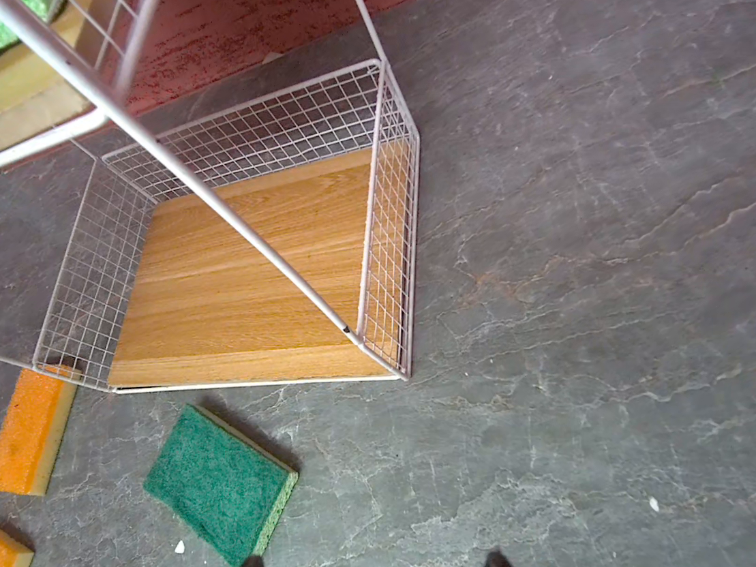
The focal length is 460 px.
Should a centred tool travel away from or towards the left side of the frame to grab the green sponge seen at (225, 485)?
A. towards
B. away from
A
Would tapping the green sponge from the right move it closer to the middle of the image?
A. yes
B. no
B
